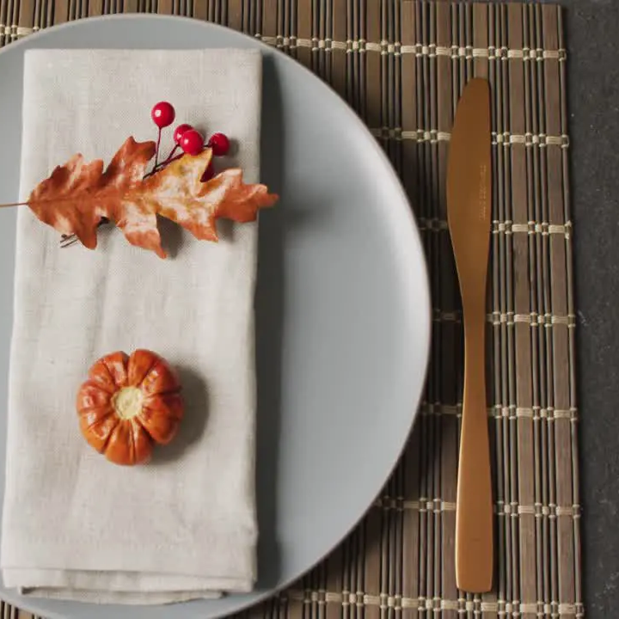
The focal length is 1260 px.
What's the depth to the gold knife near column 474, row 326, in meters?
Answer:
0.593
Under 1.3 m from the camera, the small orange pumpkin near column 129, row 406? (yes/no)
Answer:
yes
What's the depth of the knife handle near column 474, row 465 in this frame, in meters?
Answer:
0.587
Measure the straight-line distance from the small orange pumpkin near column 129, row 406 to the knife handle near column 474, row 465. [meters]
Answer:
0.169
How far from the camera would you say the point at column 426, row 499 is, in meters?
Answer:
0.591
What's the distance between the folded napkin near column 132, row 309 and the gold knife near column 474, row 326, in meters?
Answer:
0.163
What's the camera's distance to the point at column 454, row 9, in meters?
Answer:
0.633
